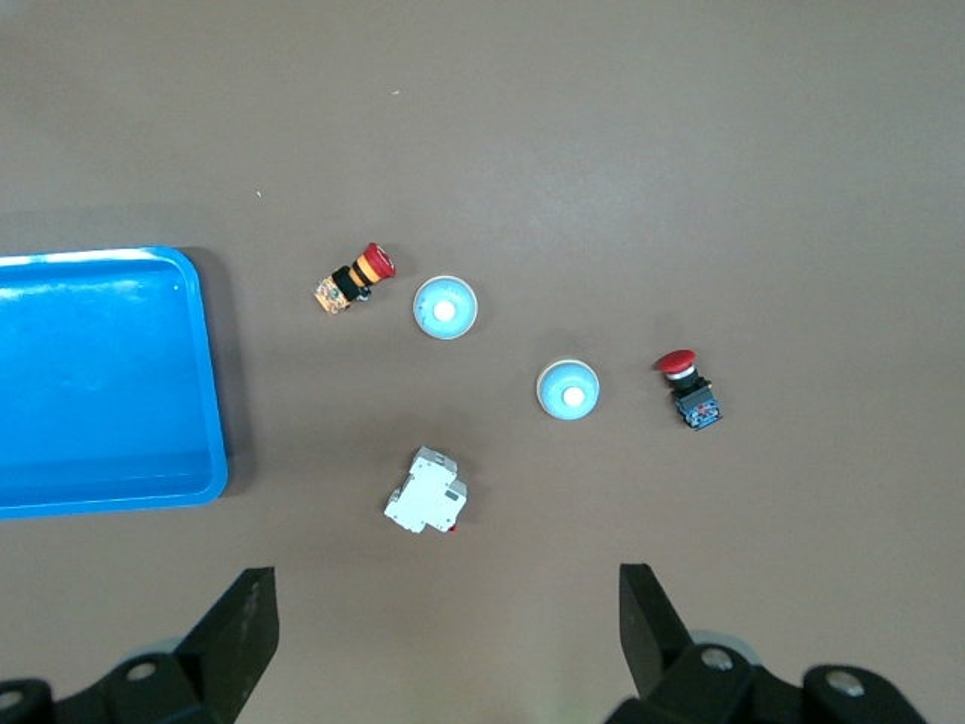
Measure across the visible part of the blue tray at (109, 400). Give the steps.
Real size: about 26.1 cm
Edge pixels: (97, 252), (115, 509)
Apparent size = sqrt((115 - 97)^2 + (509 - 252)^2) = 258 px
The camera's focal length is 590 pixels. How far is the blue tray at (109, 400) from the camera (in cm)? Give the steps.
Depth = focal length * real size / apparent size = 590 * 26.1 / 258 = 59.7 cm
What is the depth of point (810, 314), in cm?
60.5
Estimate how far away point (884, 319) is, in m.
0.607
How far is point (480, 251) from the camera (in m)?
0.589
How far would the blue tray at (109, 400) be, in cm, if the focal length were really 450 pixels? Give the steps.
Depth = focal length * real size / apparent size = 450 * 26.1 / 258 = 45.5 cm
